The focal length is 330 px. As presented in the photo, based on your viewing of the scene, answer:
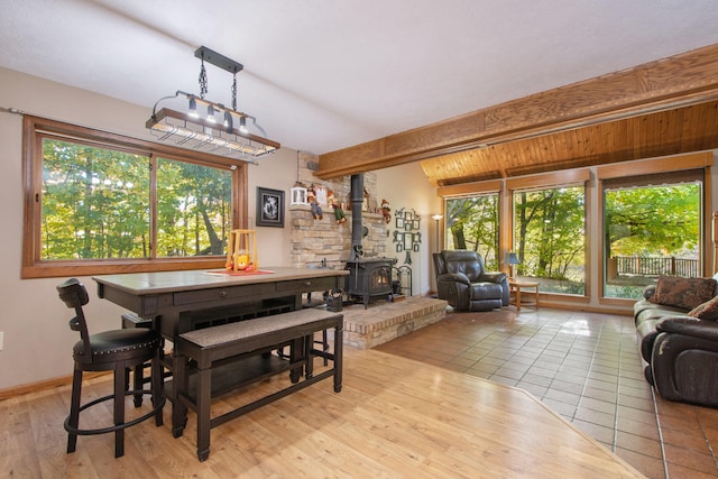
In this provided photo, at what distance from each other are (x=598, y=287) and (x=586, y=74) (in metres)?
4.36

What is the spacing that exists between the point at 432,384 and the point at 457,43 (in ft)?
8.14

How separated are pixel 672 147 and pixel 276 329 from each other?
624 cm

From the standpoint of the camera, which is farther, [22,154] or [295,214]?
[295,214]

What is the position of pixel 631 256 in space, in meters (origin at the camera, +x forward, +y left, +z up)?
(5.33, -4.44, -0.27)

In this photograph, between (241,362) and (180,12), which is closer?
(180,12)

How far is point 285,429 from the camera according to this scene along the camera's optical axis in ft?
6.59

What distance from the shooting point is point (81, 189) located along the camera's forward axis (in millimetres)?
2795

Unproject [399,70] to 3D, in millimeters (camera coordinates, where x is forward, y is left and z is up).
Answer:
(2393, -300, 1239)

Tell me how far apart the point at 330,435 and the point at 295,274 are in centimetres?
107

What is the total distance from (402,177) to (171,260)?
4.36 m

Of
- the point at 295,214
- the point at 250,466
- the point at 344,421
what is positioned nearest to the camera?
the point at 250,466

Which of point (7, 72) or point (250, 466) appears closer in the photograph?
point (250, 466)

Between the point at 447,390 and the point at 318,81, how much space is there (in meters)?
2.61

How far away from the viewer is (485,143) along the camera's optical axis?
3.09m

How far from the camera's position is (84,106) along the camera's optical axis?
2.72m

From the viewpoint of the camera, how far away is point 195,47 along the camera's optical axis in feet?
6.93

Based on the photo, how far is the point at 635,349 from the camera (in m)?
3.54

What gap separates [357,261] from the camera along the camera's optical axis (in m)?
4.52

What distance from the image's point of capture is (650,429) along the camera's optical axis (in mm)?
2045

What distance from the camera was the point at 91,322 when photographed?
276cm

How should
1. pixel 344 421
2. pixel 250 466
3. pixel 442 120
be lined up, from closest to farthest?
pixel 250 466 < pixel 344 421 < pixel 442 120

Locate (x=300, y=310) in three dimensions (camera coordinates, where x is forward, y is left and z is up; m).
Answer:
(2.67, 0.48, -0.58)
